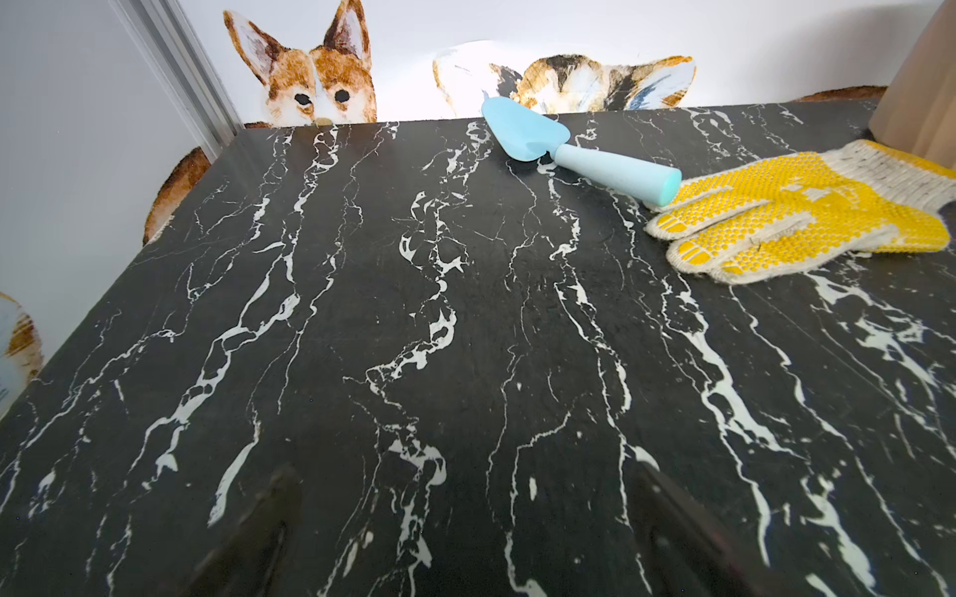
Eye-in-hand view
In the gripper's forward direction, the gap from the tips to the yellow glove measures 0.161 metres.
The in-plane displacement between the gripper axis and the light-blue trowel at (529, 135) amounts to 0.058 metres to the right and 0.070 metres up.
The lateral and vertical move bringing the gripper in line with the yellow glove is 0.223 metres to the right and 0.034 metres up.
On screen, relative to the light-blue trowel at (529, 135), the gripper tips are lower.
